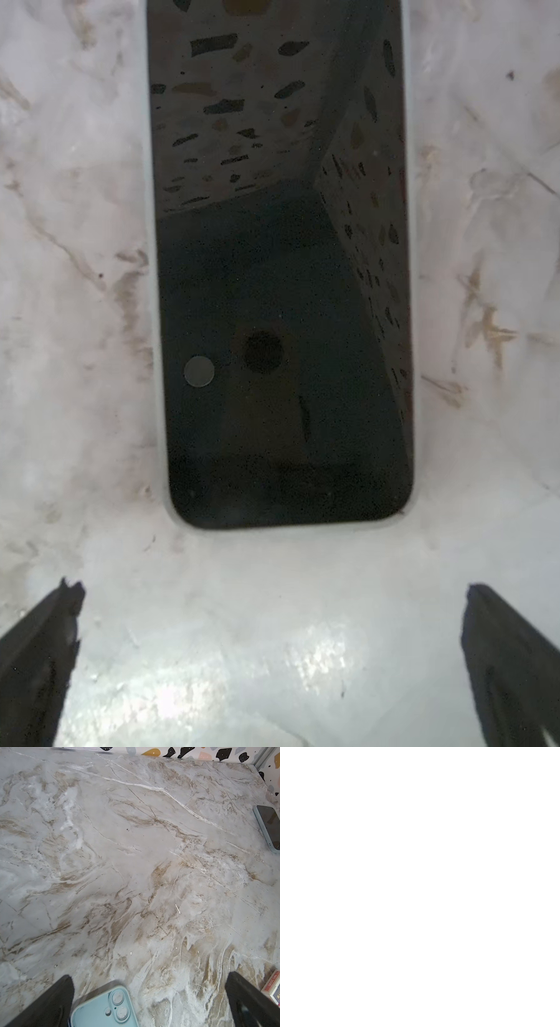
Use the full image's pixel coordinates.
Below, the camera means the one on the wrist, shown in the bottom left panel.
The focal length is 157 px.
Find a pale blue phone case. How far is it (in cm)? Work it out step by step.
Pixel: (95, 1011)
Edges: (77, 1005), (132, 1005)
Span in the image = 132 - 77 = 55 px
Actual span ≈ 7.2 cm
Depth = focal length × actual span / span in the image = 157 × 7.2 / 55 = 20.6 cm
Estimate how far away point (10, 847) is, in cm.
25.3
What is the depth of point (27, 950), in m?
0.211
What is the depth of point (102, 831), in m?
0.307
